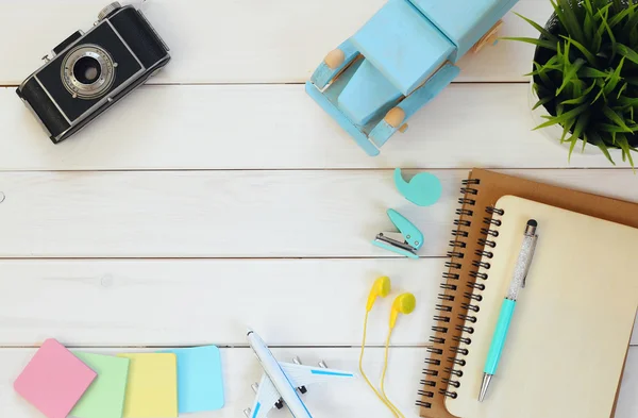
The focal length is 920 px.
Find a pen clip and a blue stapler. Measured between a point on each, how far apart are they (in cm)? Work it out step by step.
Pen clip: pixel (530, 261), depth: about 67.3 cm
Blue stapler: pixel (401, 237), depth: about 69.1 cm
Gap across the image: about 9.4 cm
Depth gap = 69.1 - 67.3 = 1.8 cm
Distance = sqrt(gap across the image^2 + depth gap^2) = sqrt(9.4^2 + 1.8^2) = 9.6 cm
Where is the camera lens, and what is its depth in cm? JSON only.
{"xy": [87, 71], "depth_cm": 68.7}
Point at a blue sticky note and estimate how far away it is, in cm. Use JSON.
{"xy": [199, 379], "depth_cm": 69.6}
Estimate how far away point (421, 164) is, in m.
0.699
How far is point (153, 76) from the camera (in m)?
0.703
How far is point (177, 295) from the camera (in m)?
0.702
